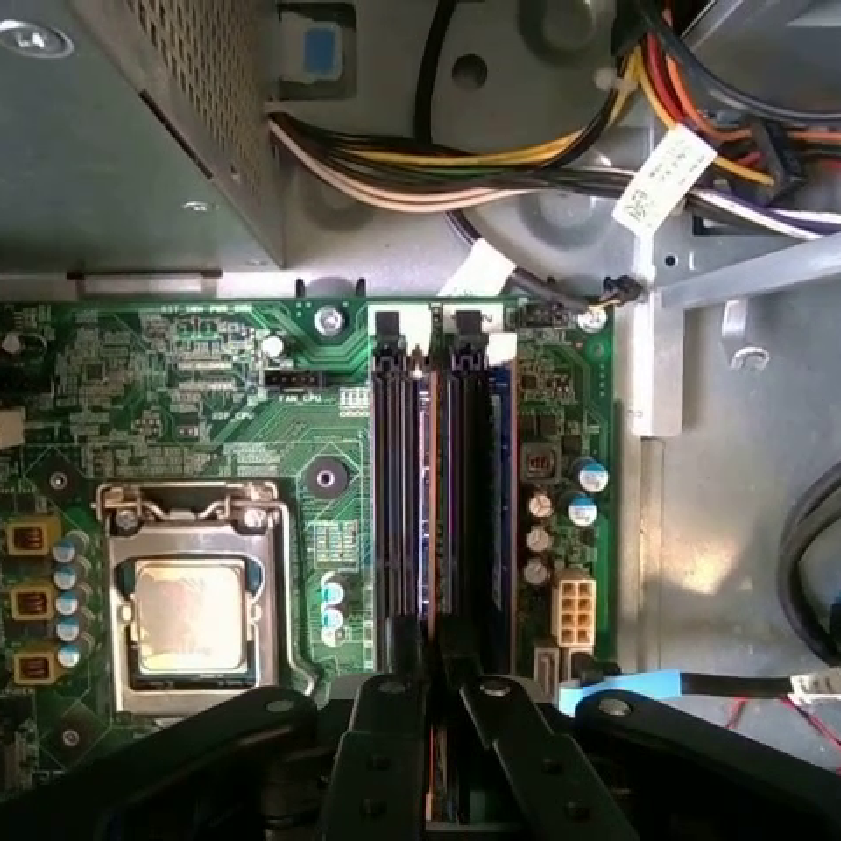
the processor chip at column 191, row 622 observed depth:
19.2 cm
the processor chip at column 191, row 622 aperture needed:
3.0 cm
camera-to-green motherboard distance:
18.2 cm
